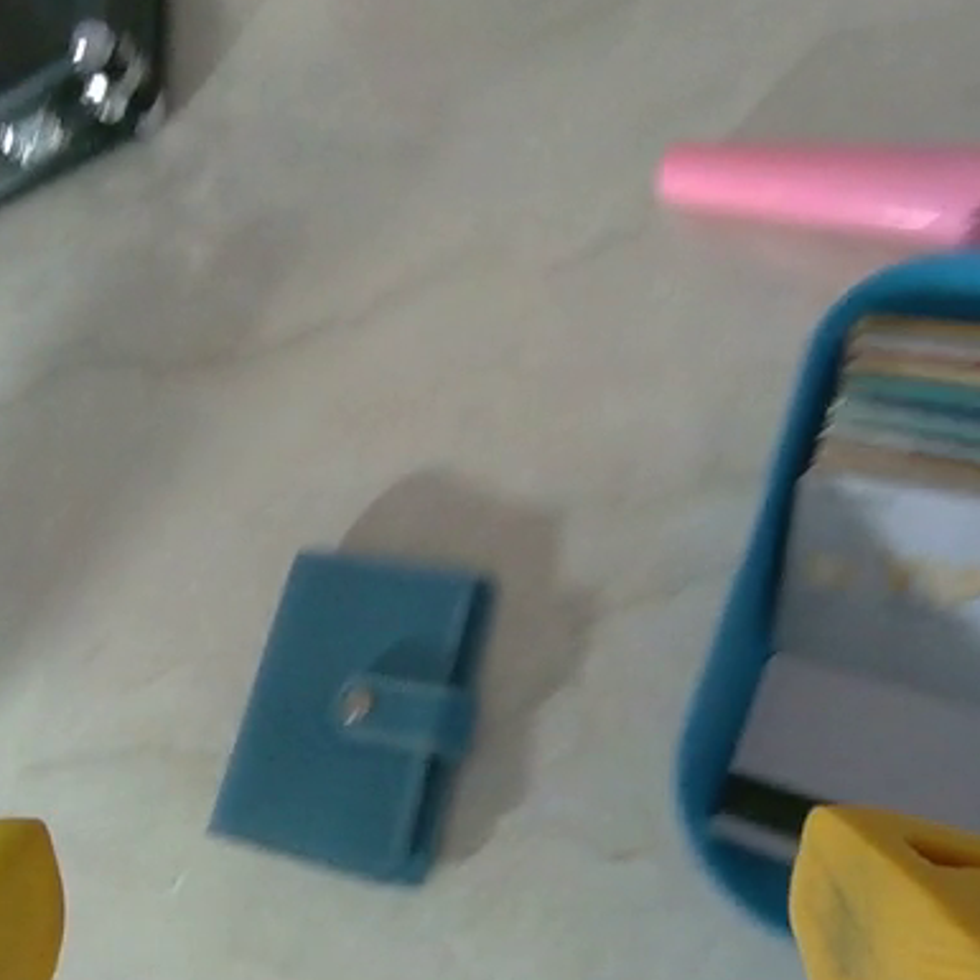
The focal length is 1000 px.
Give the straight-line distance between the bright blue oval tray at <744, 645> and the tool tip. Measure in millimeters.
207
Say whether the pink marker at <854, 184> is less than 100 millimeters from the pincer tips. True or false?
False
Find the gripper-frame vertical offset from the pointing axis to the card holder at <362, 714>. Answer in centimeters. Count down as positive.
13.5
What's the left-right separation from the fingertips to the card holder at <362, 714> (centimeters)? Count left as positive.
1.7
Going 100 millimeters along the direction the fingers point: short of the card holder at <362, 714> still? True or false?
True
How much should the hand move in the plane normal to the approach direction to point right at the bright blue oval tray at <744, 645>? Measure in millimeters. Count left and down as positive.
-91, 89
